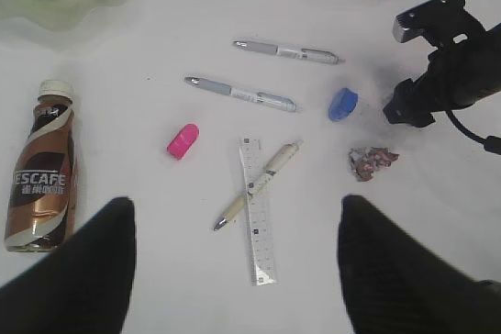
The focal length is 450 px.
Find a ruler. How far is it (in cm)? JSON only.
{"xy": [258, 216], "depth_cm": 49.6}
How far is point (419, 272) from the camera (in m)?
0.081
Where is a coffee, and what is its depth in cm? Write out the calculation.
Location: (41, 172)
Edge pixels: (36, 252), (57, 80)
Size in the image = sqrt((57 - 36)**2 + (252 - 80)**2) = 173 px
Physical size ~ 16.3 cm
Distance from the camera = focal length * physical size / size in the image = 450 * 16.3 / 173 = 42.4 cm
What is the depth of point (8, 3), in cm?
50.0
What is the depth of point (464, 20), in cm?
43.3
